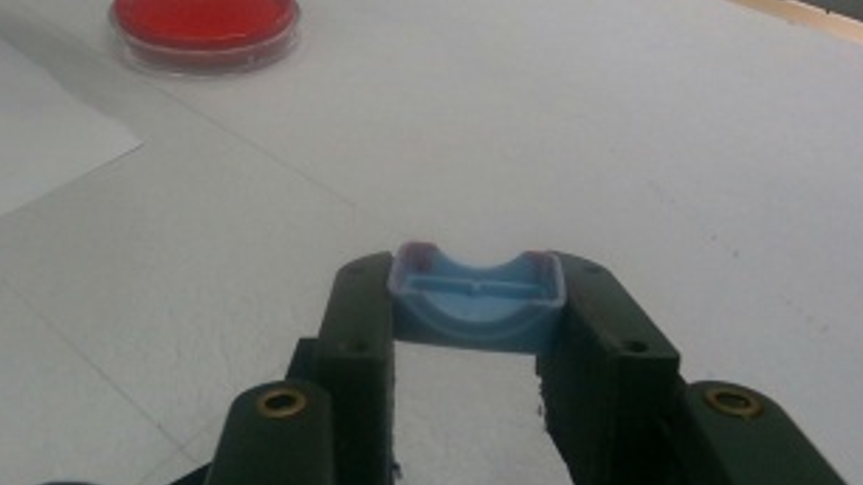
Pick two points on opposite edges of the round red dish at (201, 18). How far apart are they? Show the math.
Actual size ≈ 7.4 cm
Opposite edges: (114, 18), (297, 18)
Apparent size = 297 − 114 = 183 px
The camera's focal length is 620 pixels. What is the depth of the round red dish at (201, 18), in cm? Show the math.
Depth = focal length × actual size ÷ apparent size = 620 × 7.4 ÷ 183 = 25.1 cm
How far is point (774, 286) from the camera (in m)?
0.197
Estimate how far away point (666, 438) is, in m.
0.065
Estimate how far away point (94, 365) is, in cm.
15.4
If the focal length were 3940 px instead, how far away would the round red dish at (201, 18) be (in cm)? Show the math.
Depth = focal length × actual size ÷ apparent size = 3940 × 7.4 ÷ 183 = 159.3 cm
